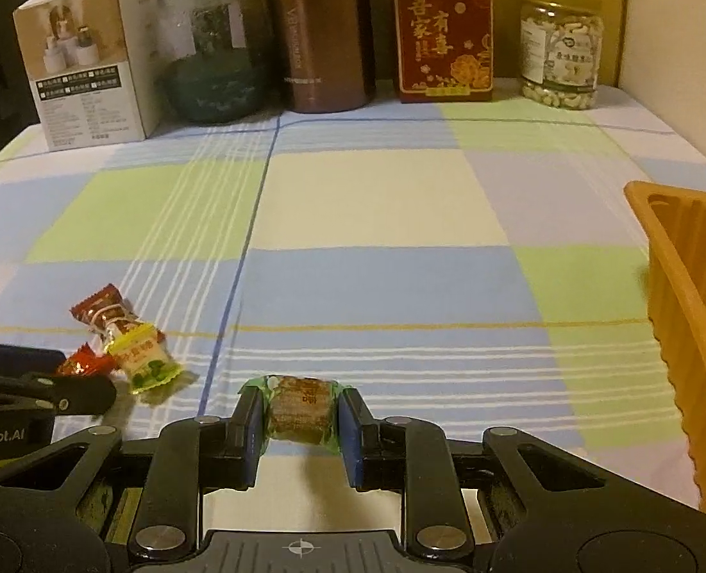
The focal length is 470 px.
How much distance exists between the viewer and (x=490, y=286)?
0.901 ft

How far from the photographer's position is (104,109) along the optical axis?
0.45 meters

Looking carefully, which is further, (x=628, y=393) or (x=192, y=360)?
(x=192, y=360)

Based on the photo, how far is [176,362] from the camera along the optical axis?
0.24 meters

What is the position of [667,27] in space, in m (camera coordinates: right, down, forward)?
(0.395, -0.309, 0.429)

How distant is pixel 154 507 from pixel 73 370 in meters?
0.18

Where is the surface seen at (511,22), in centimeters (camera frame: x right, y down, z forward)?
(21.0, -33.2, 52.3)

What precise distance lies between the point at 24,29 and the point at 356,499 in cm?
54.2

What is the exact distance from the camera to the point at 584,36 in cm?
43.8

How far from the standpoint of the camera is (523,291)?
0.27 metres

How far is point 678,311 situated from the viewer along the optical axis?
0.604ft

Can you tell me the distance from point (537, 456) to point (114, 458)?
0.08 meters

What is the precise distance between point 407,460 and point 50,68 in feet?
1.77

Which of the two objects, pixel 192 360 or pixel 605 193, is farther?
pixel 605 193

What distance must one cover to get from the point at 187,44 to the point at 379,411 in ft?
1.38

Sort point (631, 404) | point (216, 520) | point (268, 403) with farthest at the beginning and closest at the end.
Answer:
point (631, 404) → point (216, 520) → point (268, 403)

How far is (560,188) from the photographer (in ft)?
1.18

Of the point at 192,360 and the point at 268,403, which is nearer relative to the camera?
the point at 268,403

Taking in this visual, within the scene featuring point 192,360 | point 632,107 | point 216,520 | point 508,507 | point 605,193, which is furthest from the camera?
point 632,107

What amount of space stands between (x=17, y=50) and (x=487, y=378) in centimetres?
81.8

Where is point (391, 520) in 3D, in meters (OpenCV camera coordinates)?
(0.017, 0.091, 0.172)

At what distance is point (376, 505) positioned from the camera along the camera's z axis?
0.581 ft

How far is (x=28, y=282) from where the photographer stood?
0.958ft
